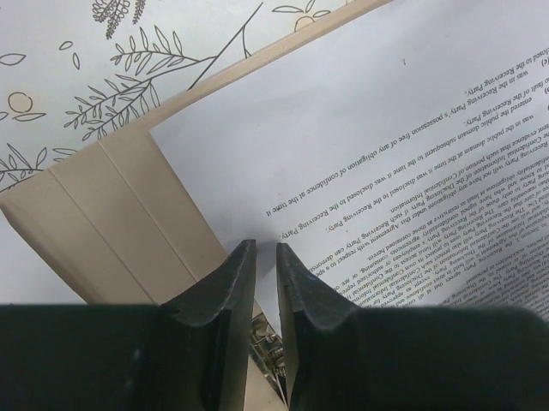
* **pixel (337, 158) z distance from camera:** 14.7 centimetres
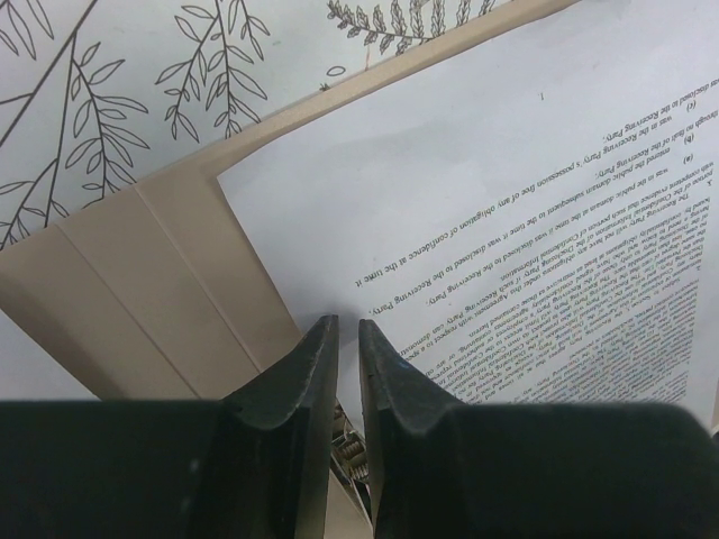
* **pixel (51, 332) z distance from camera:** 12.2 centimetres
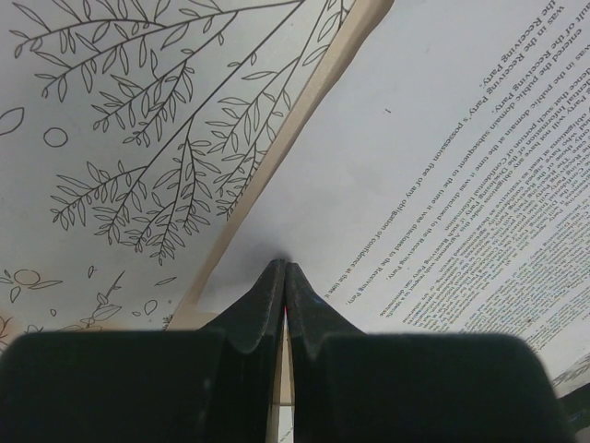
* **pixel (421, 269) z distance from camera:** 17.4 centimetres
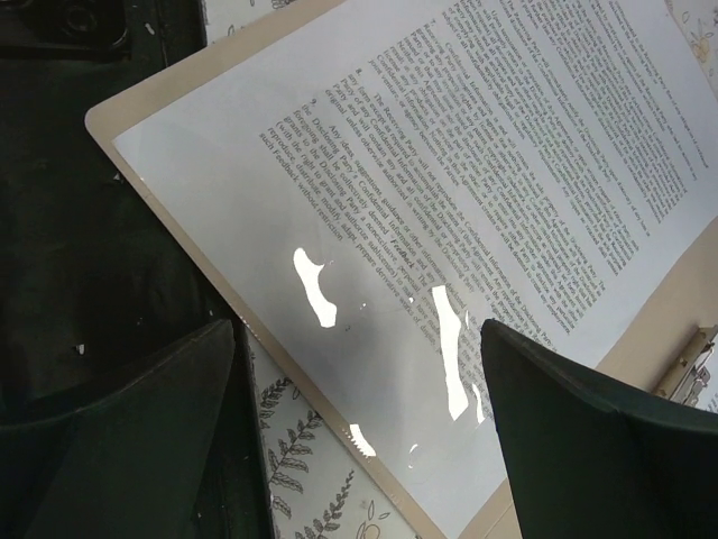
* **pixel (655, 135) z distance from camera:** 25.5 centimetres
